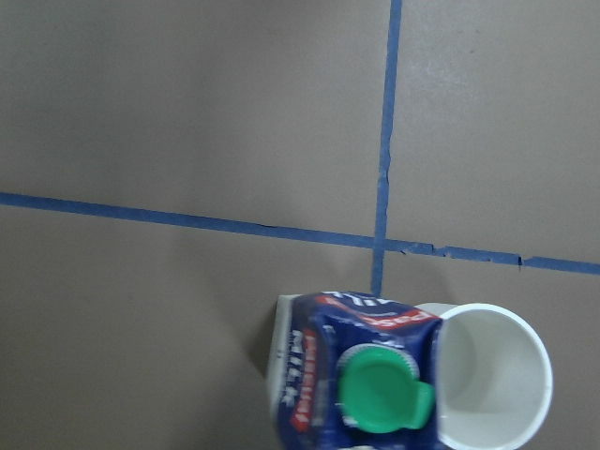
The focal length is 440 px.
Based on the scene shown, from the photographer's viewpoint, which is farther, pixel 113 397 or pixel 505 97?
pixel 505 97

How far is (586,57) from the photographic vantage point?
0.413 m

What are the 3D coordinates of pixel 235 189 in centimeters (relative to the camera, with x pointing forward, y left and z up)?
(36.8, 5.5, 3.2)

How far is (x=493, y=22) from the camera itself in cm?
40.7

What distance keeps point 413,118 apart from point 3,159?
348 millimetres

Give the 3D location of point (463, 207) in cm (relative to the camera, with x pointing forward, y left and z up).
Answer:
(38.5, -14.4, 1.8)

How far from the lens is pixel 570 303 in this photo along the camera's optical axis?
15.14 inches

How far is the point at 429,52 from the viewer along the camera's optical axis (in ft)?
1.307

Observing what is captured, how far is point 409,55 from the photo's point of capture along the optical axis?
0.396 m

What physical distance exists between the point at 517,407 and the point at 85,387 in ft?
1.054

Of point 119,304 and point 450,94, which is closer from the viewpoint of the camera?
point 119,304

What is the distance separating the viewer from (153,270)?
355 millimetres

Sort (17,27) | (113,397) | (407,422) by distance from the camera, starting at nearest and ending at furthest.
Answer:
(407,422)
(113,397)
(17,27)

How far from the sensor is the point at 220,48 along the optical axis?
0.380 meters

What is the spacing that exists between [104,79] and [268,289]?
22.5 centimetres

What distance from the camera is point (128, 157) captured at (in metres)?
0.363

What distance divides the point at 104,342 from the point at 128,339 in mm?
19

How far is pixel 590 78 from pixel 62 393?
53.8 centimetres

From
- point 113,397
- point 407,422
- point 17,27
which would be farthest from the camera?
point 17,27

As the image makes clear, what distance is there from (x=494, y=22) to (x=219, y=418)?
428mm

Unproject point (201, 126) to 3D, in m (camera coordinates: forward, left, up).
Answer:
(0.372, 0.085, 0.086)

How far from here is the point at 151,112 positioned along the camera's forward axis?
36.9cm

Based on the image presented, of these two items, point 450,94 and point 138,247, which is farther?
point 450,94
